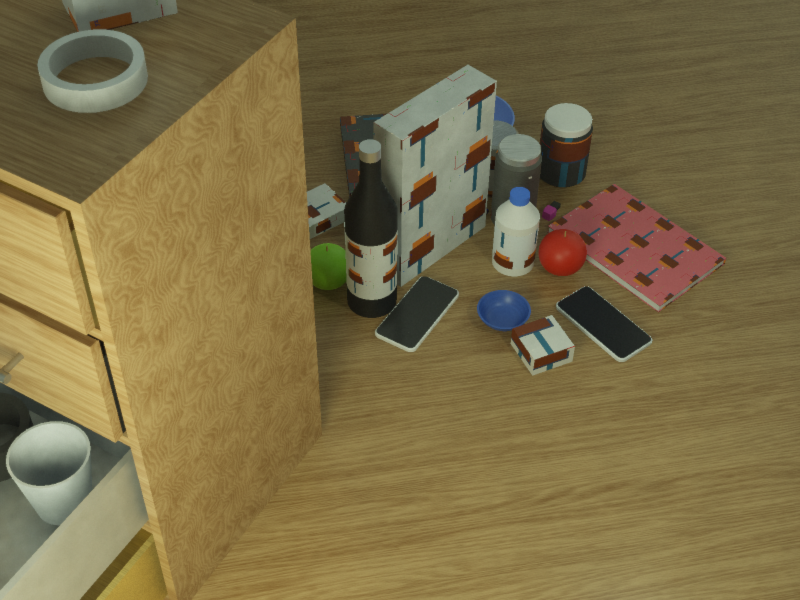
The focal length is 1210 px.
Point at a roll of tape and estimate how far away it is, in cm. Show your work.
Location: (95, 92)
Edge pixels: (41, 79), (145, 62)
Size in the image = √((145 − 41)² + (79 − 62)²) = 105 px
Actual size ≈ 9.3 cm
Depth = focal length × actual size / size in the image = 1210 × 9.3 / 105 = 107.2 cm
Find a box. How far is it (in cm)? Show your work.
Location: (542, 345)
Edge pixels: (517, 353), (567, 336)
Size in the image = √((567 − 517)² + (353 − 336)²) = 53 px
Actual size ≈ 7.7 cm
Depth = focal length × actual size / size in the image = 1210 × 7.7 / 53 = 175.8 cm
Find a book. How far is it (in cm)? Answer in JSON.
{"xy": [640, 247], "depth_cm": 192.0}
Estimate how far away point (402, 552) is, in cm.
154.8
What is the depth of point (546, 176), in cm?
203.0
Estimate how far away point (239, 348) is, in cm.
135.5
